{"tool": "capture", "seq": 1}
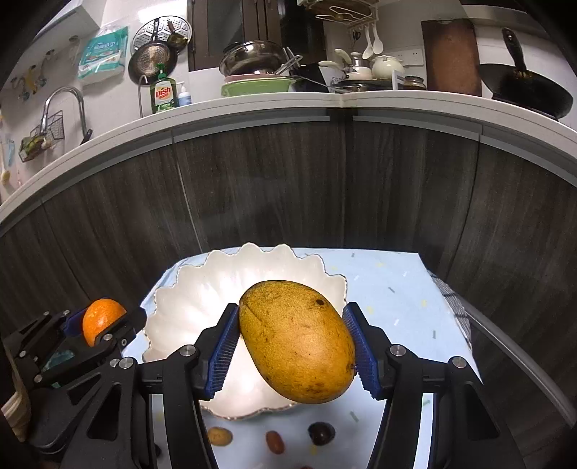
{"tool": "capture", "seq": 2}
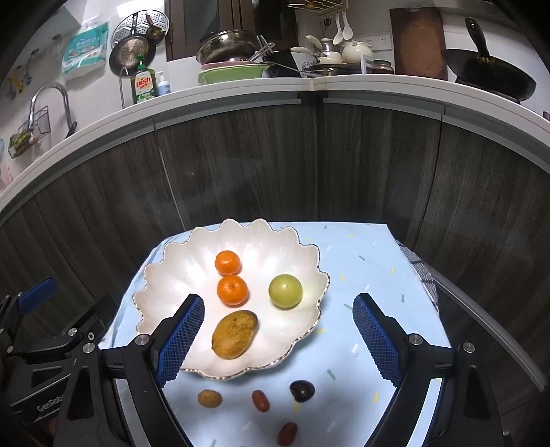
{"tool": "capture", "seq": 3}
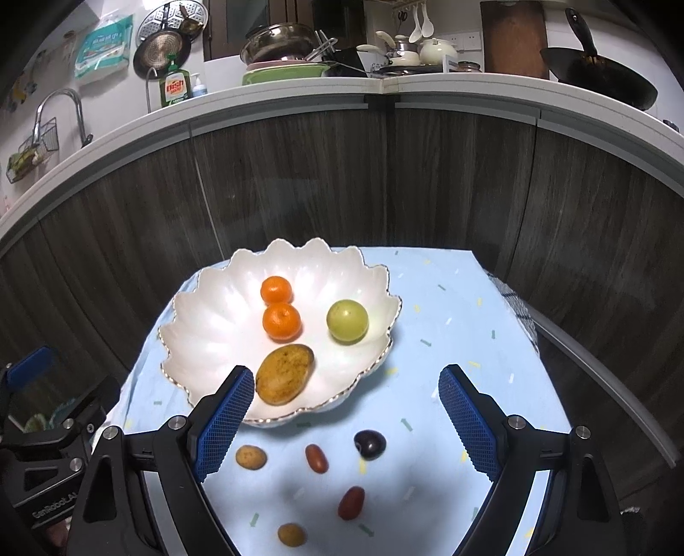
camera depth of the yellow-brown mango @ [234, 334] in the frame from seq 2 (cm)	23.7
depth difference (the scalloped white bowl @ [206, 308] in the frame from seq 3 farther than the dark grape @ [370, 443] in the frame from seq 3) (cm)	13.0
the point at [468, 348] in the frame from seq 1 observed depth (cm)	22.1
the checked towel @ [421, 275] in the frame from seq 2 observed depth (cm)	32.1
